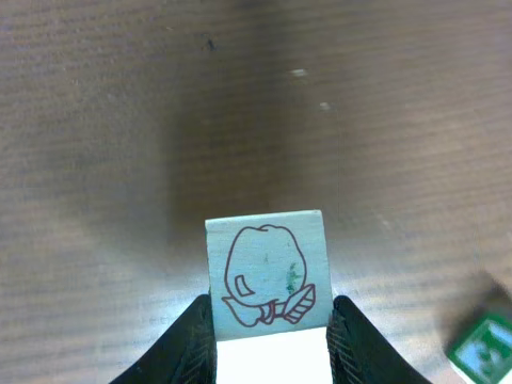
(1) With +z pointing forward from the camera, does the green-faced cube @ (499, 353) have the lesser z coordinate compared with the sketch-faced block @ (267, 256)?
Solution: No.
(2) Suppose a sheet of paper hides the photo's left half. Would most of the green-faced cube @ (499, 353) be hidden?
Solution: No.
(3) Suppose the green-faced cube @ (499, 353) gets bumped leftward in the photo. Does that move it toward the centre?
Solution: Yes.
(4) Considering only the red line drawing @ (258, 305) and the green-faced cube @ (499, 353), is the red line drawing in the background or the foreground?
Solution: The foreground.
